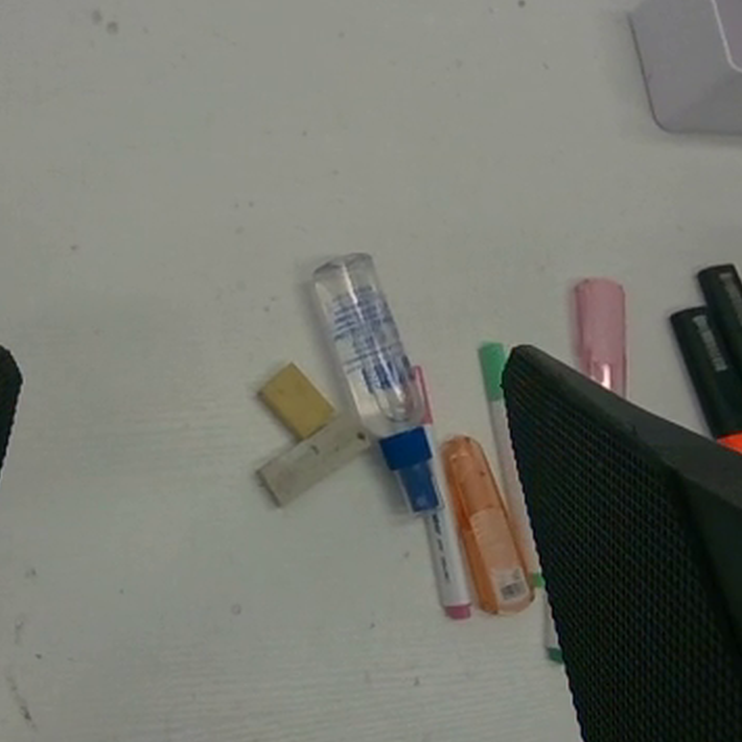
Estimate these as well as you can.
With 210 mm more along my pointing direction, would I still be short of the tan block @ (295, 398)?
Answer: No
